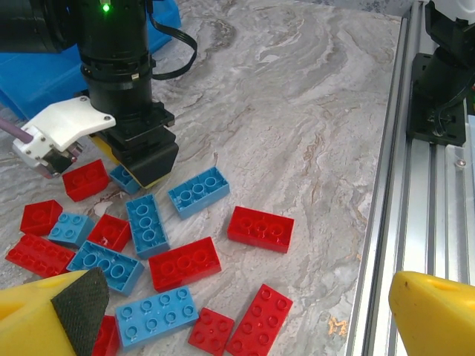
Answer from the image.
Query: If motion from the red lego located at (177,267)'s position to the marble located at (279,104)'s position continued one more equal step, would it end up to the left or right of the marble located at (279,104)?
Result: Right.
Query: To set a cup at the far left of the pair in the image, next to which object should it go, the blue brick located at (147,319) or the marble located at (279,104)?
Result: The blue brick.
Query: Which direction, right or left, do you sweep the red lego located at (177,267) to get it farther from the gripper, as the camera sees it?
Result: Left.
Query: If the camera may only move in a straight line, which of the marble located at (279,104) or the red lego located at (177,267) is the shorter trip to bump?
Result: The red lego.
